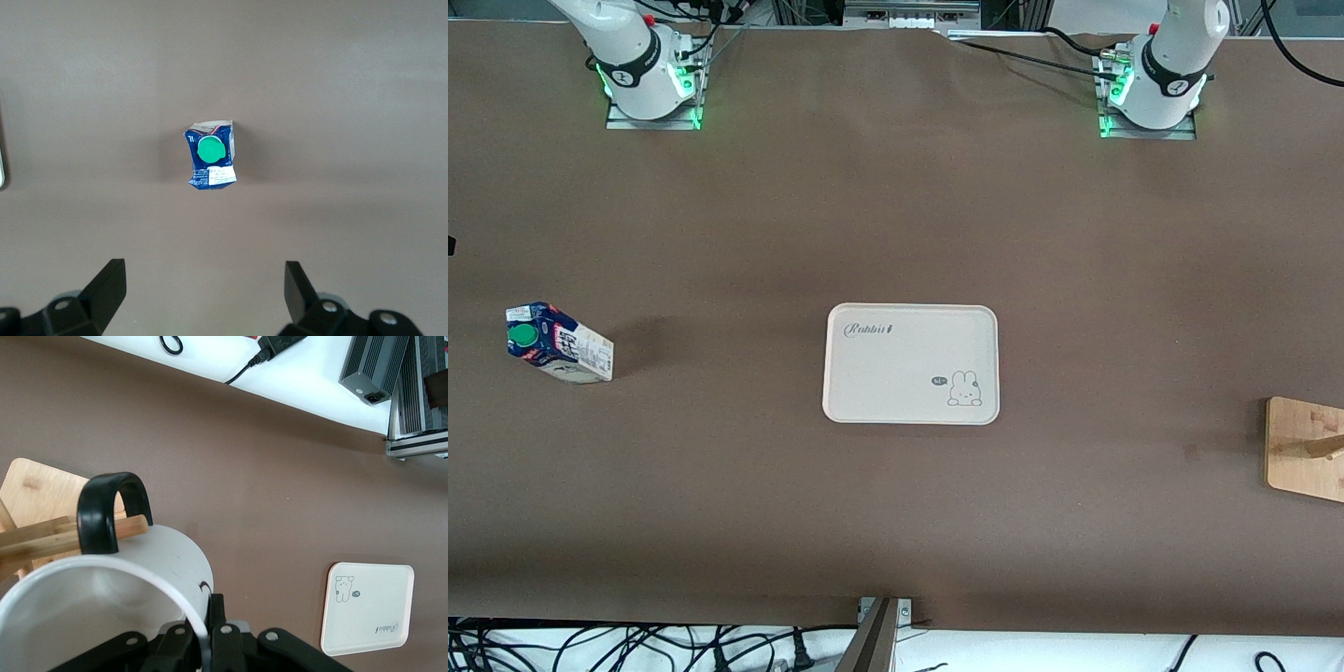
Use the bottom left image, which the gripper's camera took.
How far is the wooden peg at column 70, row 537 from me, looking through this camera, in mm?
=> Around 142 mm.
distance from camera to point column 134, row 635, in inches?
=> Around 4.4 in.
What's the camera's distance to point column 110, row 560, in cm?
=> Around 10.7 cm.
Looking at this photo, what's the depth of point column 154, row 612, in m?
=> Around 0.202 m.
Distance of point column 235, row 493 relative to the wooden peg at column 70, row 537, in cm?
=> Around 39.9 cm.
